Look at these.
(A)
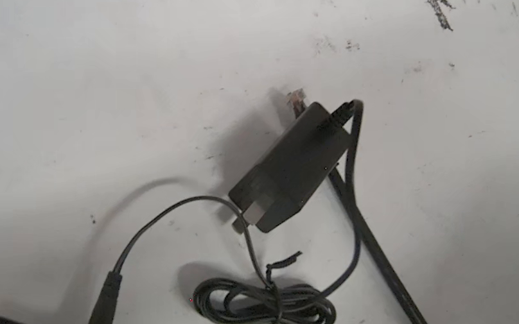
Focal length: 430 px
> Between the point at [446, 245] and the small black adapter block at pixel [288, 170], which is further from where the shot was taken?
The point at [446, 245] sits farther back.
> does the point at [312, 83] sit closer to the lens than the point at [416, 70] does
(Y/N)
Y
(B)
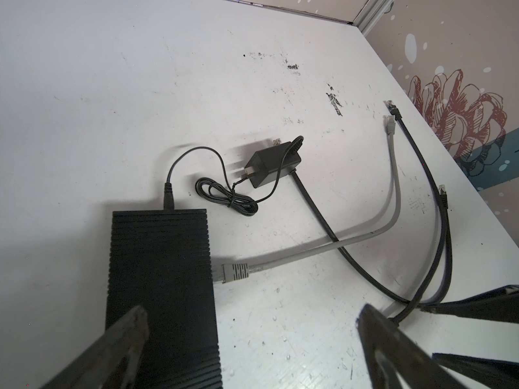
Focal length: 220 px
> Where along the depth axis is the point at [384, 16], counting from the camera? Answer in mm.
It's 591 millimetres away.
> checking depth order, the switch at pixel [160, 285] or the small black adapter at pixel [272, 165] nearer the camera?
It's the switch.
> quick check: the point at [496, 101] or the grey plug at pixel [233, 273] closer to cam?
the grey plug at pixel [233, 273]
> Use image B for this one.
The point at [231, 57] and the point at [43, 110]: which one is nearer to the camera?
Should be the point at [43, 110].
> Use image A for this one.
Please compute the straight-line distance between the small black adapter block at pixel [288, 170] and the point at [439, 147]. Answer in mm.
About 144 millimetres, straight-line.
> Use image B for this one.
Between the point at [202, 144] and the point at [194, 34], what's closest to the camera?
The nearer one is the point at [202, 144].
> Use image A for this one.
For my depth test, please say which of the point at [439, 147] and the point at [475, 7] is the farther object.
The point at [475, 7], by depth.
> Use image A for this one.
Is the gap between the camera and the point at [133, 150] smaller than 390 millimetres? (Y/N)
Y
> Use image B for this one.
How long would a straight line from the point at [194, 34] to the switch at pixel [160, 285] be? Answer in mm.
Approximately 304 millimetres.
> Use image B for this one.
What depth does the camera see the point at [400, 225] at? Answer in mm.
That's 324 millimetres.
